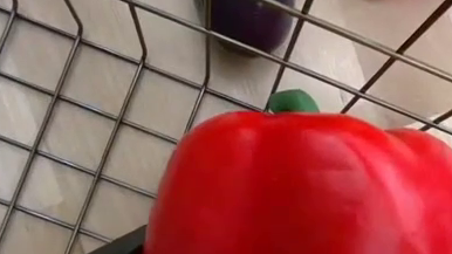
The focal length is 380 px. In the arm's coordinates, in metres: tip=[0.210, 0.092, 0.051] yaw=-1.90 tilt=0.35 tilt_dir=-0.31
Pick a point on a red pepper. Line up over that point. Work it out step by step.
Red pepper: pixel (308, 249)
Going straight down, the gripper lands at: (307, 238)
Error right in the image ≈ -0.004 m
Error up in the image ≈ 0.007 m (measured in the arm's xy plane; from this camera angle, the point appears below the landing spot)
Image right, in the arm's axes = (cos(yaw), sin(yaw)) = (cos(-1.90), sin(-1.90)) = (-0.323, -0.946)
Image up, in the arm's axes = (-sin(yaw), cos(yaw)) = (0.946, -0.323)
Move = error right * image right + error up * image up = -0.004 * (-0.323, -0.946) + 0.007 * (0.946, -0.323) = (0.008, 0.002) m
Goal = tip + move = (0.210, 0.092) + (0.008, 0.002) = (0.218, 0.094) m
Length of the move = sqrt(0.008^2 + 0.002^2) = 0.008 m
Lined up before moving (within 0.02 m)? 0.008 < 0.02, so yes
